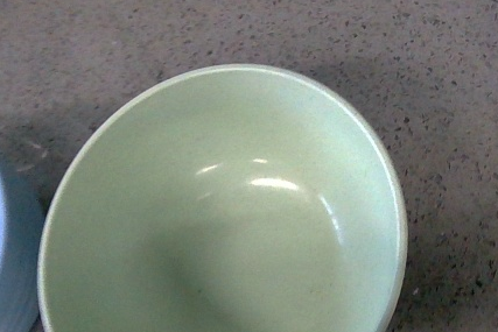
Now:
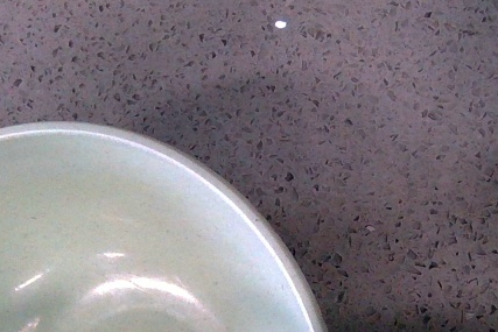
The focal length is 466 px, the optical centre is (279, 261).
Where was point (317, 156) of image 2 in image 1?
[428, 106]
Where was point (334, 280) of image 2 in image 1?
[435, 192]
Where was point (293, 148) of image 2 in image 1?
[410, 100]
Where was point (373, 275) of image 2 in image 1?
[465, 190]
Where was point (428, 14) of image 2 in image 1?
out of view
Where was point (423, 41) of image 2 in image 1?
out of view
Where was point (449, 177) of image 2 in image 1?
out of view
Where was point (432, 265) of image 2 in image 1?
out of view
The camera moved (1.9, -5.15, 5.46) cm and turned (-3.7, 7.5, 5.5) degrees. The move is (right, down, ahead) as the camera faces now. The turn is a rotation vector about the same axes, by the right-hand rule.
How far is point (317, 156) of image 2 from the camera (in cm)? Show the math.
Same point in image 1: (428, 106)
Lens distortion: small
Corrected for the turn = (428, 106) rotated by (3.7, -7.5, -5.5) degrees = (349, 66)
Shift in y = 66 - 156 = -90 px
Pixels from centre = 66 - 261 = -195 px
Depth = (focal length · move down - pixels from centre · move ahead) / shift = (466 · (-5.15) - (-195) · 5.46) / (-90) = (-2399.9 - (-1064.7)) / (-90) = -1335.2 / (-90) = 14.8 cm
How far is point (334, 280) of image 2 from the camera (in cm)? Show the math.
Same point in image 1: (435, 192)
Lens distortion: small
Corrected for the turn = (435, 192) rotated by (3.7, -7.5, -5.5) degrees = (363, 152)
Shift in y = 152 - 280 = -128 px
Pixels from centre = 152 - 261 = -109 px
Depth = (focal length · move down - pixels from centre · move ahead) / shift = (466 · (-5.15) - (-109) · 5.46) / (-128) = (-2399.9 - (-595.14)) / (-128) = -1804.76 / (-128) = 14.1 cm
